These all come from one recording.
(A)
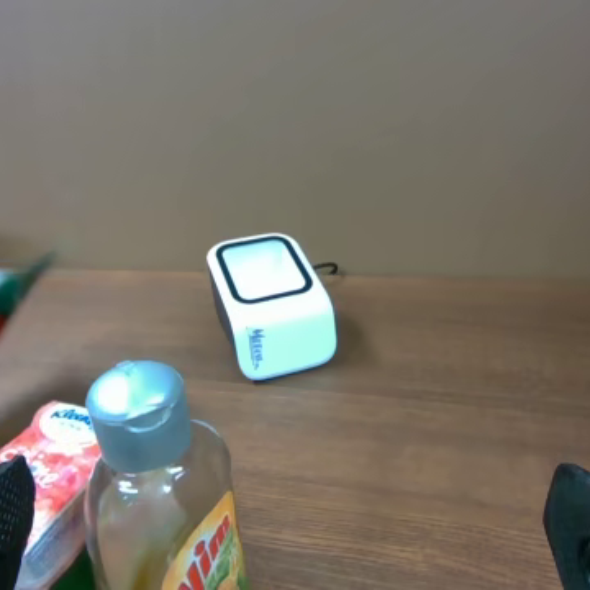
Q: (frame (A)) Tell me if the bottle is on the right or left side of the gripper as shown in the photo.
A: left
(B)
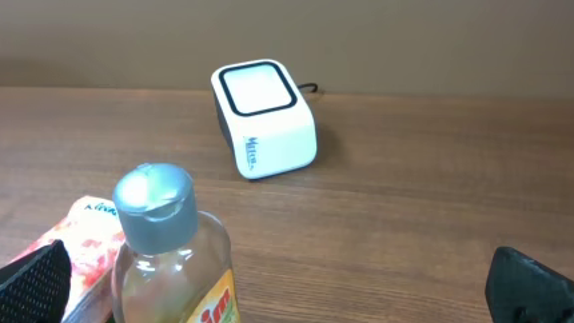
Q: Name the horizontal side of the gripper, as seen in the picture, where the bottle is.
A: left
